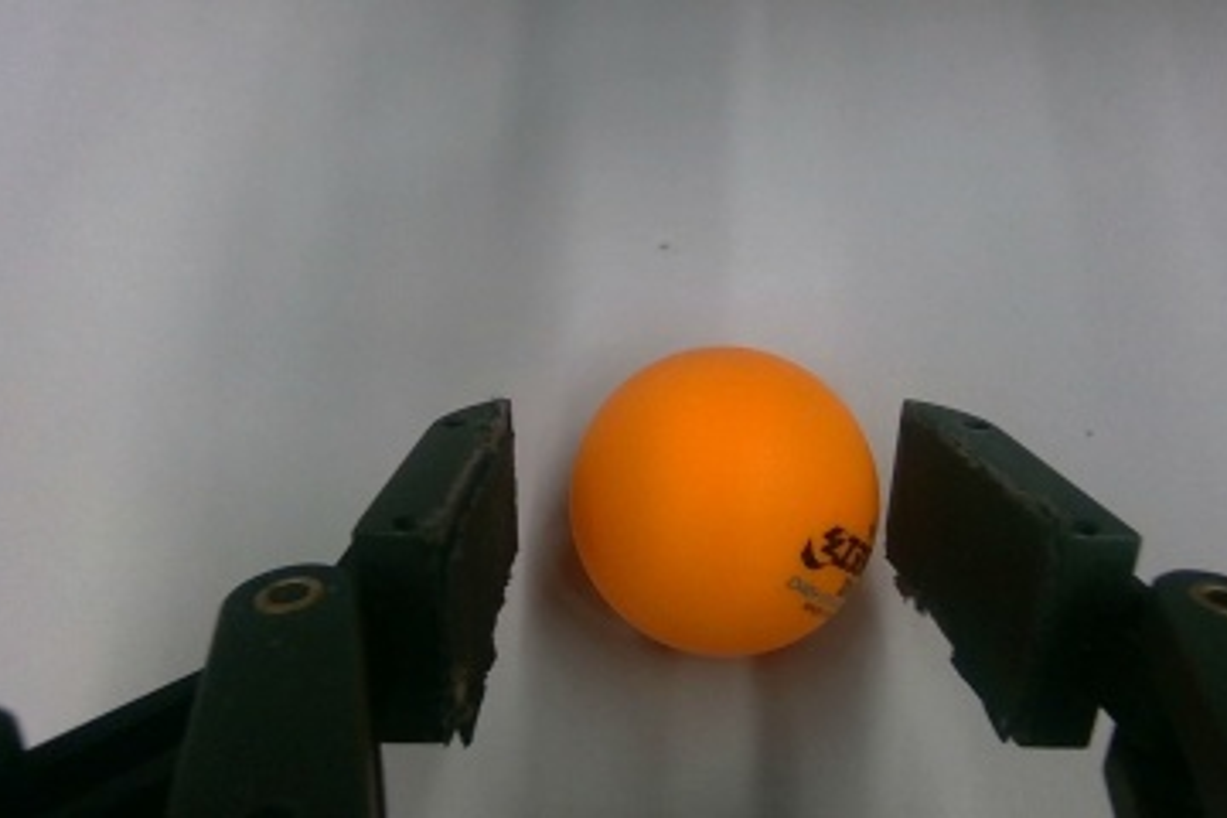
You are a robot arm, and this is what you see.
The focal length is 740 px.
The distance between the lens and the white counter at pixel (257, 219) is 14 centimeters.
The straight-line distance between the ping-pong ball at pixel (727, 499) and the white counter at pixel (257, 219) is 11 centimeters.
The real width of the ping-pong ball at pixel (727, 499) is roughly 4 centimeters.
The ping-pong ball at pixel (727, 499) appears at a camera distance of 8 centimeters.
